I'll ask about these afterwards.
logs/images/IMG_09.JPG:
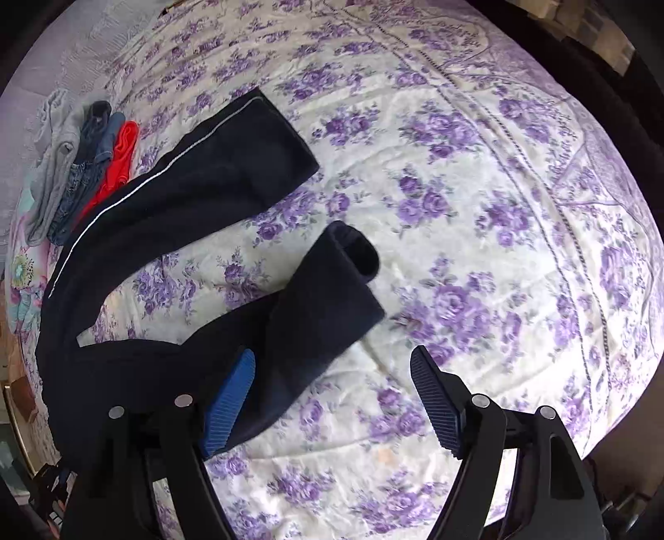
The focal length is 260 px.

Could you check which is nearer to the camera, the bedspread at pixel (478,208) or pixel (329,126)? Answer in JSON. {"result": "bedspread at pixel (478,208)"}
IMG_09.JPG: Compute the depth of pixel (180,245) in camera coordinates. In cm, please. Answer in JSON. {"result_cm": 21.3}
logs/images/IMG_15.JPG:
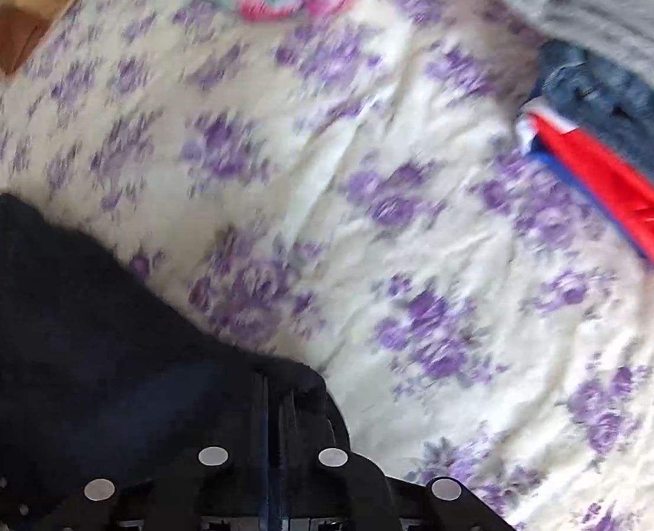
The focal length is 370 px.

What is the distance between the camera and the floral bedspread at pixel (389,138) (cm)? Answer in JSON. {"result_cm": 19.0}
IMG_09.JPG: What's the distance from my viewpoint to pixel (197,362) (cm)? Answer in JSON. {"result_cm": 18.4}
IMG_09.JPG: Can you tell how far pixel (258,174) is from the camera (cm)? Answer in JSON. {"result_cm": 19.6}
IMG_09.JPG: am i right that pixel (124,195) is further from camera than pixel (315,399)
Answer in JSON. {"result": true}
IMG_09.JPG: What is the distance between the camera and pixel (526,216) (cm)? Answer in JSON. {"result_cm": 15.8}
